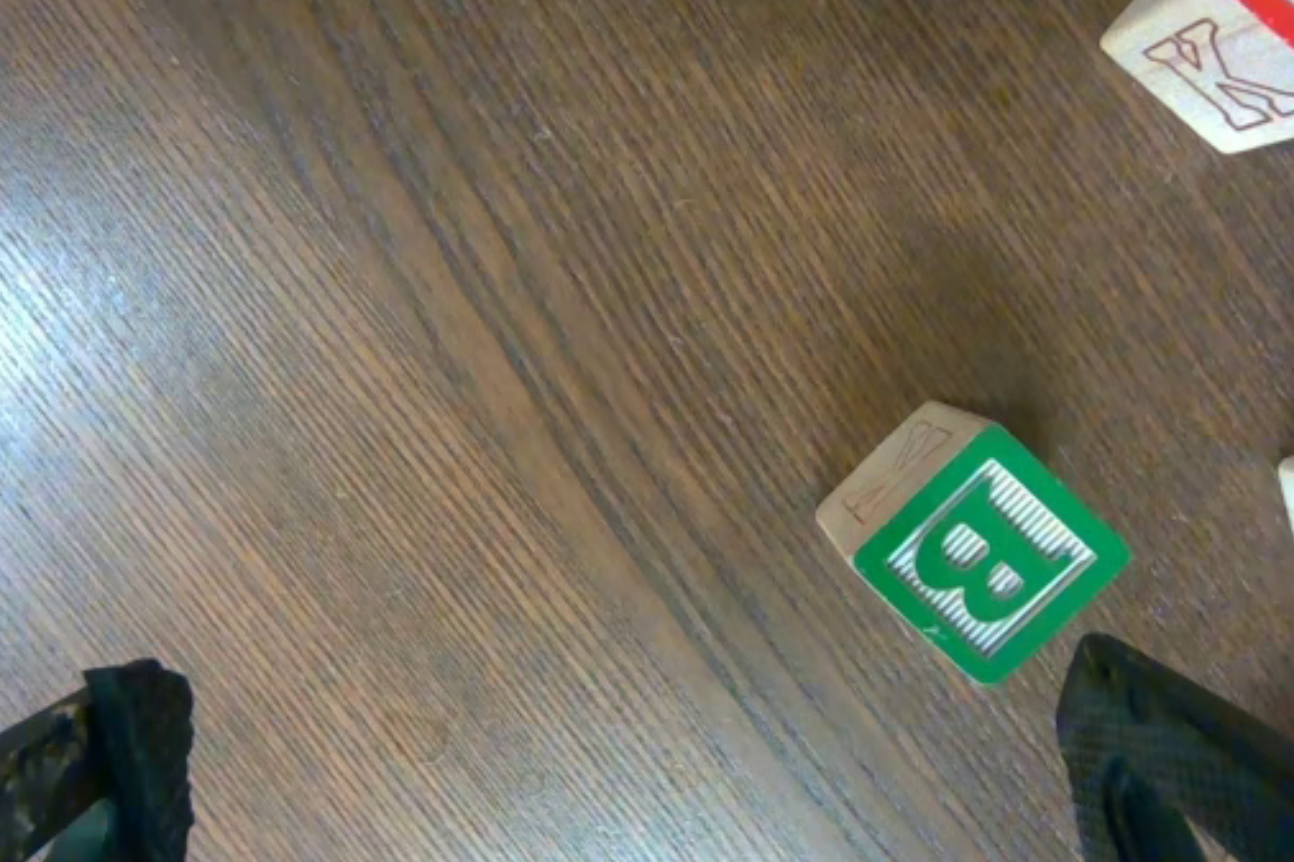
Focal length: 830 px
For a robot that picked up the block near (1267, 34), which way would it carry it to reach the cube near (960, 530), left or right in the frame?
a) left b) right
a) left
Which vertical direction in the frame gets the cube near (960, 530) over to the block near (1267, 34)?
a) up b) down
a) up
Is the cube near (960, 530) skinnier than 3 inches?
a) No b) Yes
b) Yes
